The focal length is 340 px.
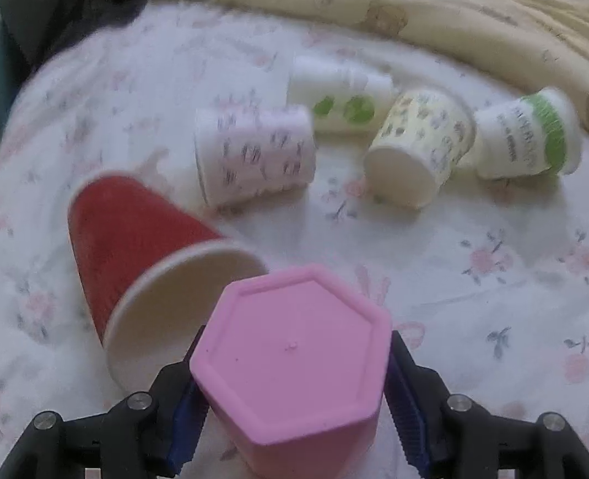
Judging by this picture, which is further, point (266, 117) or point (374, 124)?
point (374, 124)

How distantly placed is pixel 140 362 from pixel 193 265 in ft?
0.167

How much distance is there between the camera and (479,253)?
0.661 ft

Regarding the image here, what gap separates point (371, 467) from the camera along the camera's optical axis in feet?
0.444

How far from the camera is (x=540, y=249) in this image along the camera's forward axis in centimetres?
19.7

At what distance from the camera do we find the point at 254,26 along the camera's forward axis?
43.1 centimetres

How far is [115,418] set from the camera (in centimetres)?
6.4

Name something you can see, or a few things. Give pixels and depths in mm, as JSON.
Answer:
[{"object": "red paper cup", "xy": [142, 261], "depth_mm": 115}, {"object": "pink hexagonal cup", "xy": [297, 371], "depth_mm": 73}, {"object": "floral bedsheet", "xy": [517, 283], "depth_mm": 186}, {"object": "cream bear-print duvet", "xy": [517, 7], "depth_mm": 337}]

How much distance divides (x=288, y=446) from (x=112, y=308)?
8.0 cm

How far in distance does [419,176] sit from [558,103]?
0.136 m

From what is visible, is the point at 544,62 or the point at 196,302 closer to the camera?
the point at 196,302

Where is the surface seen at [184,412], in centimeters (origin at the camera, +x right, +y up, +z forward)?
(-2.7, -4.2, 7.2)

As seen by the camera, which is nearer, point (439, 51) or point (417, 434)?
point (417, 434)

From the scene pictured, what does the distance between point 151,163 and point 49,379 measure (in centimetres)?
18.9

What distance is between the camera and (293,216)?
0.740 ft

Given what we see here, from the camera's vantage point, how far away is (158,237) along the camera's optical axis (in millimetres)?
126

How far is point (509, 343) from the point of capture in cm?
16.3

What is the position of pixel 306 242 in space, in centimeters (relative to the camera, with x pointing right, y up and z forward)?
(0.8, -0.2, 21.4)
